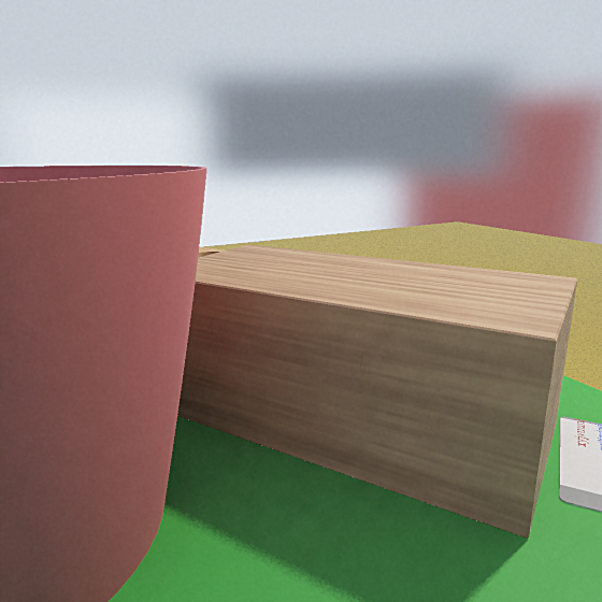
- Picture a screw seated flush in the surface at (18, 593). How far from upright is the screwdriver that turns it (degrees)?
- 78°
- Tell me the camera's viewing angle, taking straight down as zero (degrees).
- 73°
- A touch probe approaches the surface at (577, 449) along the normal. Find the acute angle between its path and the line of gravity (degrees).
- 0°
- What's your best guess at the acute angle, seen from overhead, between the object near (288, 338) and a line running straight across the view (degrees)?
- 32°
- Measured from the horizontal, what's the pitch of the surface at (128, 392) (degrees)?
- 79°
